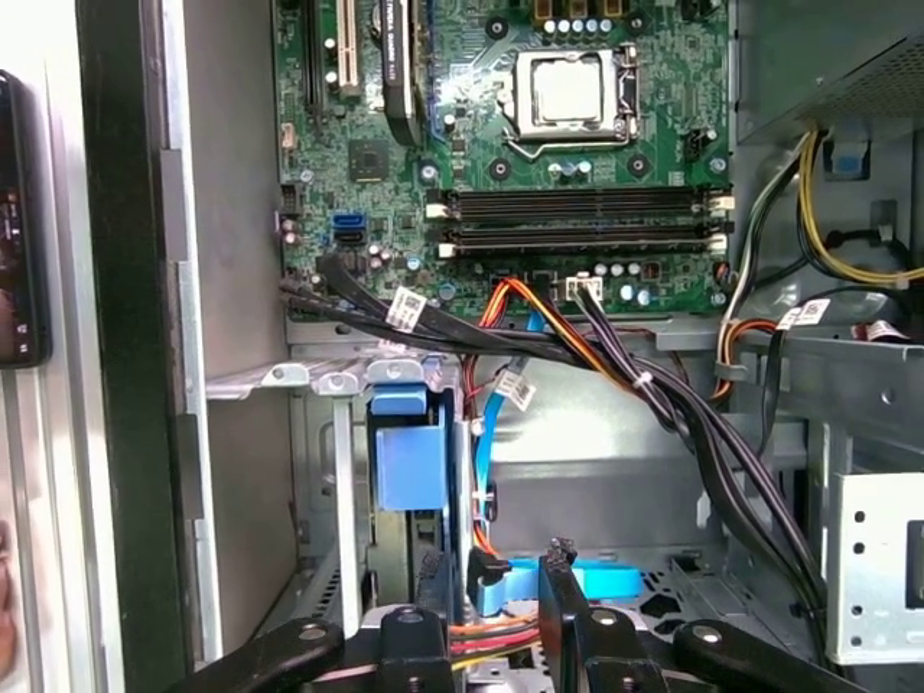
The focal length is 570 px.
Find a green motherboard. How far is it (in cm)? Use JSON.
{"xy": [537, 173], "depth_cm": 31.0}
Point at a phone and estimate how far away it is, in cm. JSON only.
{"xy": [23, 306], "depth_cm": 32.3}
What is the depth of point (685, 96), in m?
0.307
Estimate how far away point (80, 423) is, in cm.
34.0
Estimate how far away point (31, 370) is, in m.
0.337
